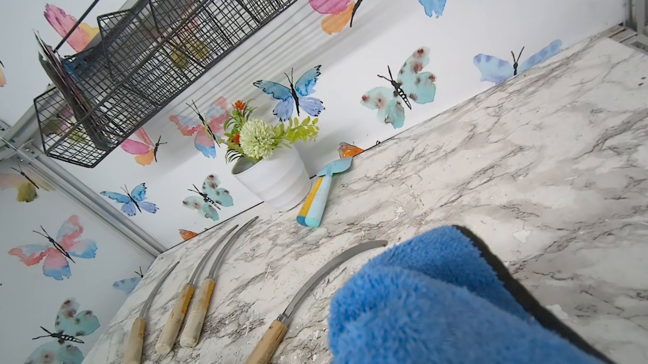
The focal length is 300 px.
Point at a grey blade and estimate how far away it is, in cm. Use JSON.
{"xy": [252, 221], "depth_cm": 65.6}
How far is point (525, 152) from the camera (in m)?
0.36
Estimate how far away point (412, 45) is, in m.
0.52
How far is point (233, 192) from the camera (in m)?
0.75
